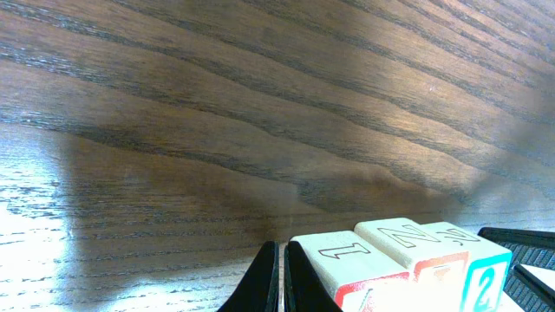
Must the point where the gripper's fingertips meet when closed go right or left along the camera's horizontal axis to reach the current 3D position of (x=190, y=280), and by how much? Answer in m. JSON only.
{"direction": "left", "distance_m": 0.029}

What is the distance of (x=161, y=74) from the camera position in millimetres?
76

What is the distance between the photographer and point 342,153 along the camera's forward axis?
0.107m

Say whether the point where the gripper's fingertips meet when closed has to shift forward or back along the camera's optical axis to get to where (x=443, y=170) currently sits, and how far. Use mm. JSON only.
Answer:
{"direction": "forward", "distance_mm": 38}

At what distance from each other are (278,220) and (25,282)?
0.239 ft

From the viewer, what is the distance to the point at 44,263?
0.074 m

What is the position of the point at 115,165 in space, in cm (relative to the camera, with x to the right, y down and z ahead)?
(-4.5, 0.3, 7.6)

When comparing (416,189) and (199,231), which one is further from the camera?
(416,189)

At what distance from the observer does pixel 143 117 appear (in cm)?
7.7

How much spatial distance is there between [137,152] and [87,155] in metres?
0.012

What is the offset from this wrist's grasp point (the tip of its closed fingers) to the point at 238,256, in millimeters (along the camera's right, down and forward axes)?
(-13, 1, 3)

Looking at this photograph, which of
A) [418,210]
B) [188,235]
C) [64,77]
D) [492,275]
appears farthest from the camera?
[418,210]

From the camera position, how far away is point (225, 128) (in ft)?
0.285

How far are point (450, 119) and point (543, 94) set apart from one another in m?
0.076

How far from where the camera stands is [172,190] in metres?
0.084

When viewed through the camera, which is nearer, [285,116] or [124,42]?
[124,42]

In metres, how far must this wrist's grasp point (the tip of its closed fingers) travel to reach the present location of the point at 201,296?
0.029

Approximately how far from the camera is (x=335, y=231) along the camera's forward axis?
114mm

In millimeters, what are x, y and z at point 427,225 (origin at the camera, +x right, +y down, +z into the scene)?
(67, 31, 126)

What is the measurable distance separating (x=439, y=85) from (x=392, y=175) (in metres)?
0.044

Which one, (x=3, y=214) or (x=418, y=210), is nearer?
(x=3, y=214)

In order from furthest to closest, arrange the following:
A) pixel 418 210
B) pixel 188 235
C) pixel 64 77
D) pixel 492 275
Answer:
pixel 418 210, pixel 492 275, pixel 188 235, pixel 64 77

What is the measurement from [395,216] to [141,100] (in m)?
0.111

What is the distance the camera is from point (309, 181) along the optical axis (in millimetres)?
104

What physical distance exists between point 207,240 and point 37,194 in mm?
47

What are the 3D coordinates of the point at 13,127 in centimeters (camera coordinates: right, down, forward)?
(-6.3, -0.7, 6.6)

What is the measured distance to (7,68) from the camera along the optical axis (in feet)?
0.207
